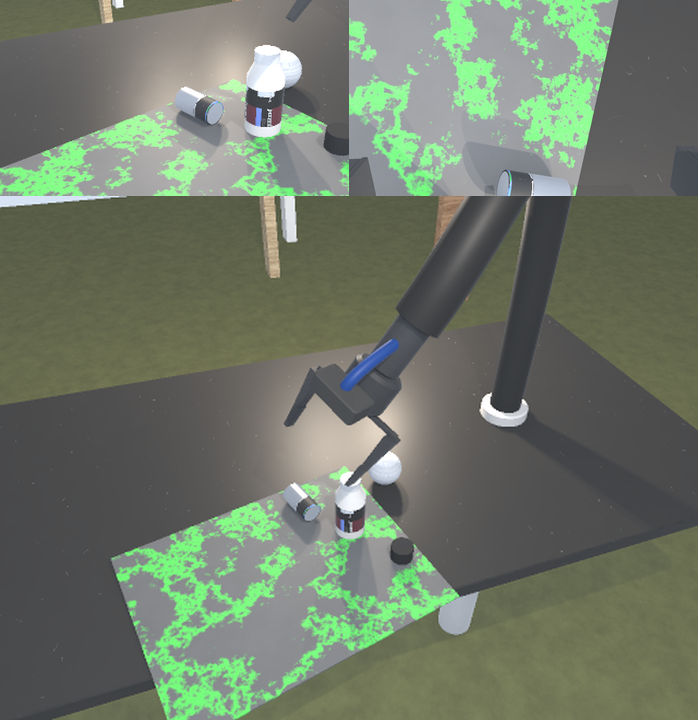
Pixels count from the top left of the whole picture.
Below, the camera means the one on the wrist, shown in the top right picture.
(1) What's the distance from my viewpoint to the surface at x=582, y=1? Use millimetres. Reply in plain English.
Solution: The range from the camera to the surface at x=582, y=1 is 366 mm.
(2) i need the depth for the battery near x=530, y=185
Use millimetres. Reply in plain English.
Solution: The depth of the battery near x=530, y=185 is 280 mm.
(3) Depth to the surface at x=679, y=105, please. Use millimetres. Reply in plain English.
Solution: The depth of the surface at x=679, y=105 is 404 mm.
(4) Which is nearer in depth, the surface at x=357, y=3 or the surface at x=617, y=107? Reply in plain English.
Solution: Comparing the surface at x=357, y=3 with the surface at x=617, y=107, the nearer to the camera is the surface at x=357, y=3.
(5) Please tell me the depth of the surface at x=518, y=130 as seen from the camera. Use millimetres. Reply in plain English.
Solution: The camera sees the surface at x=518, y=130 at a depth of 316 mm.
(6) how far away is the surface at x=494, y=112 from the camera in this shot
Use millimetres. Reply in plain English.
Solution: In this image, the depth of the surface at x=494, y=112 is roughly 309 mm.
